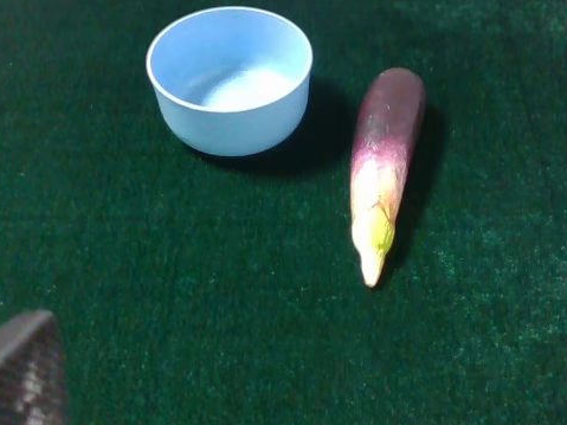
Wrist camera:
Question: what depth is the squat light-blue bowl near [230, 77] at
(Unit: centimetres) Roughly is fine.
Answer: 55 centimetres

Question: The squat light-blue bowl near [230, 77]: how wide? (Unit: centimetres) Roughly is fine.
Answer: 11 centimetres

